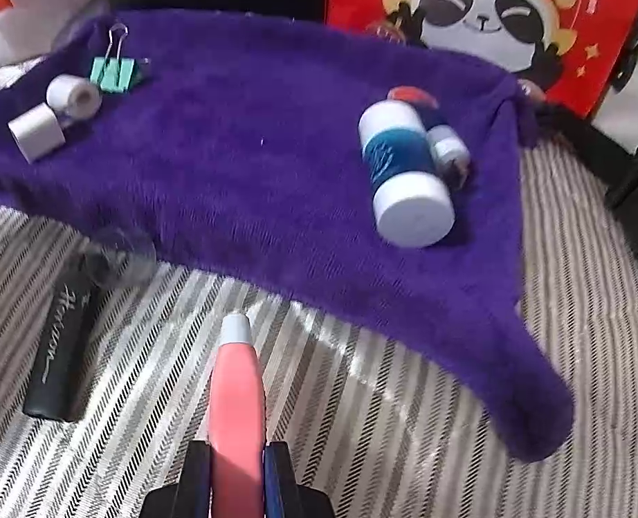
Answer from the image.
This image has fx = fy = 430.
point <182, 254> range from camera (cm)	18.1
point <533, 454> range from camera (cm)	14.5
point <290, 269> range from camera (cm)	16.4
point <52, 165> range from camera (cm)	22.4
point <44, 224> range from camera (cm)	20.2
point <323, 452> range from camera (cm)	14.6
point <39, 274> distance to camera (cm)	18.1
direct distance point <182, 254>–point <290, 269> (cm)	5.2
